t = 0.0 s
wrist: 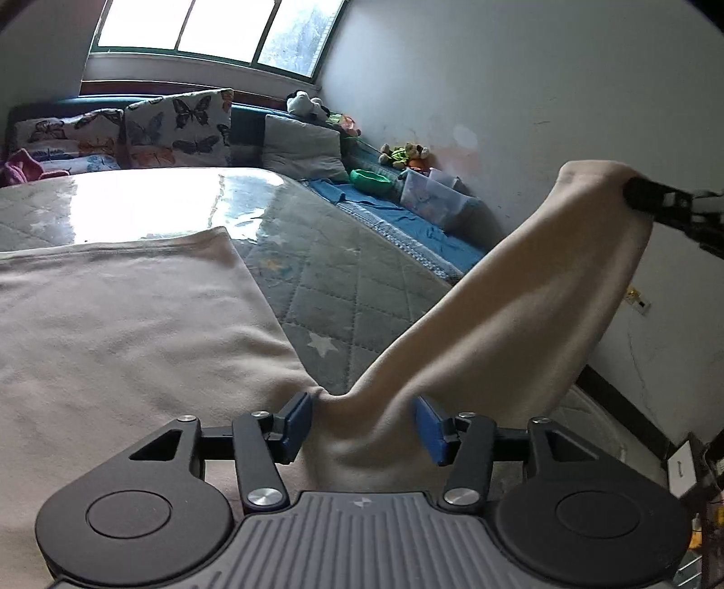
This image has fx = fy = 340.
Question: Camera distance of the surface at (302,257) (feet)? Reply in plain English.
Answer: Its depth is about 1 ft.

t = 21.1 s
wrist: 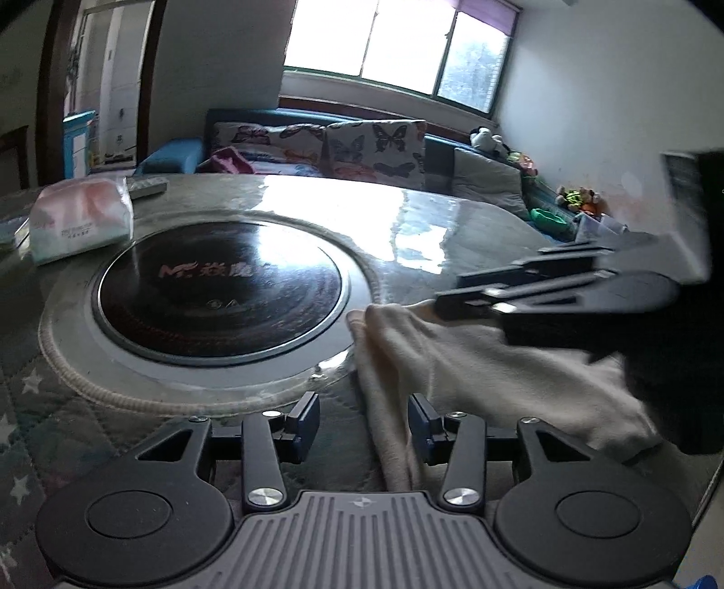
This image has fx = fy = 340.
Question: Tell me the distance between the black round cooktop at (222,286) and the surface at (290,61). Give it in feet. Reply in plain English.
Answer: roughly 9 ft

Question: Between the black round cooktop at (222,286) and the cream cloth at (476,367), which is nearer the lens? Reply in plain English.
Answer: The cream cloth, I think.

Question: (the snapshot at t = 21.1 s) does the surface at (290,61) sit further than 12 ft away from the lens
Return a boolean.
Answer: false

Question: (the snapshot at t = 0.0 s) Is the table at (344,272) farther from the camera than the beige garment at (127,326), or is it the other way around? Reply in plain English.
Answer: The table is further away.

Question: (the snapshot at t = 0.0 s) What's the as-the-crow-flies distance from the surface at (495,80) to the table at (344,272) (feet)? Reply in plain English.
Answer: roughly 7 ft

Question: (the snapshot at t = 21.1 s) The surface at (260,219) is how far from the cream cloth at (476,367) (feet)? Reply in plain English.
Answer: It's about 1 ft.

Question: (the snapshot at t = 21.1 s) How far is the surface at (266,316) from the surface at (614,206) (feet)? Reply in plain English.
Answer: About 8 ft.

